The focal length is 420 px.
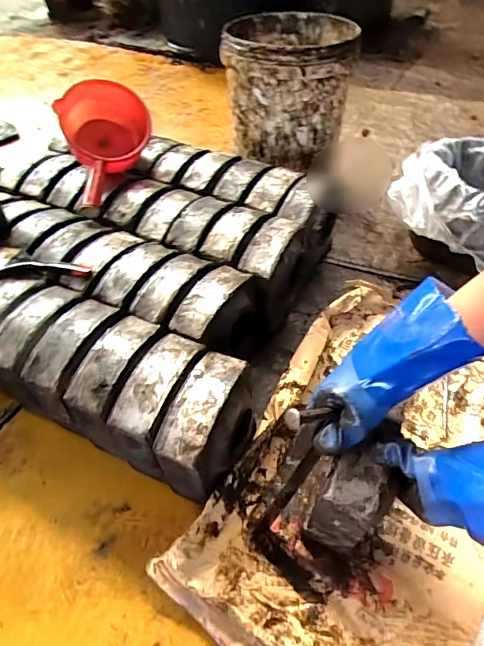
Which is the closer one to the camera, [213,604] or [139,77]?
[213,604]

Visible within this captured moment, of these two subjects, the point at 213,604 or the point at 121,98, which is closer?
the point at 213,604

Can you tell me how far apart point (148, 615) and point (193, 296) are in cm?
41.5

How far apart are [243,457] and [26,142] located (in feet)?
3.908

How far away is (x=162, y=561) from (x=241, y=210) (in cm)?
56.2

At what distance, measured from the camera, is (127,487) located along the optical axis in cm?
61.0

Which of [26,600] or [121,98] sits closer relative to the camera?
[26,600]

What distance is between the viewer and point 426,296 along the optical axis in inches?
15.89

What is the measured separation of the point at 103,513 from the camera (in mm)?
588

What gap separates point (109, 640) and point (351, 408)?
401mm

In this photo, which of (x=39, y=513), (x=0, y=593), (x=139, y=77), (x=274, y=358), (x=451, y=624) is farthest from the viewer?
(x=139, y=77)

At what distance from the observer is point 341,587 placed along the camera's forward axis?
52.2 centimetres

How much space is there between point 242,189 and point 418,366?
531mm

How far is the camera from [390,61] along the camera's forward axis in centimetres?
129.7

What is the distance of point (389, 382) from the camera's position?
1.340 feet

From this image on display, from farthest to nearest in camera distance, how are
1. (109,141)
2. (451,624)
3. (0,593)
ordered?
(109,141), (0,593), (451,624)

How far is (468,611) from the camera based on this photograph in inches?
19.33

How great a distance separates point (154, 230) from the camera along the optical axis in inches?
29.57

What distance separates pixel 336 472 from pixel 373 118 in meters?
1.077

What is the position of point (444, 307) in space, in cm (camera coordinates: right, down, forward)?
(18.1, -1.4, 37.8)

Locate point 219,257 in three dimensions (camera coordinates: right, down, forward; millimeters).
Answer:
(-37, -109, 706)

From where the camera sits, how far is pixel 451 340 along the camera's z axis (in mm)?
372

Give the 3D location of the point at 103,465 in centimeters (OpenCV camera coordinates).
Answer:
(-20.4, 21.1, 62.7)
